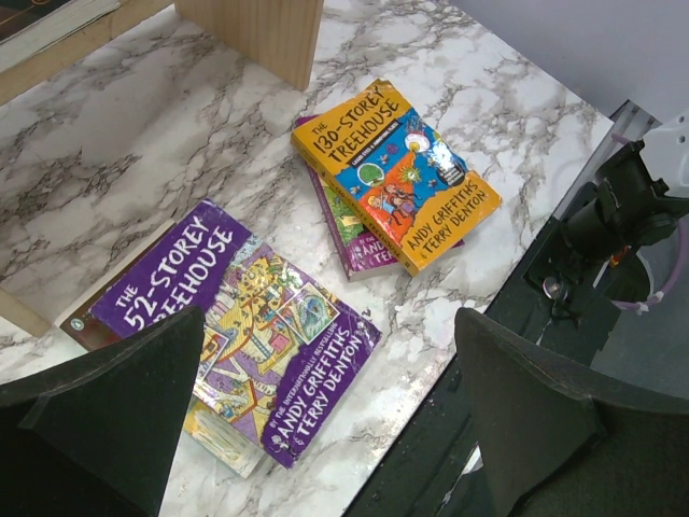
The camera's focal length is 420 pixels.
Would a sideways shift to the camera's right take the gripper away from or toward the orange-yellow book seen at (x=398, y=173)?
Toward
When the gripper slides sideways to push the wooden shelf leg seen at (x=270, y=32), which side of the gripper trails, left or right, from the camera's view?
Right
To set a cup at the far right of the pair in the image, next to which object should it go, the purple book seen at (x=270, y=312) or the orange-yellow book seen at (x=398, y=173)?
The orange-yellow book
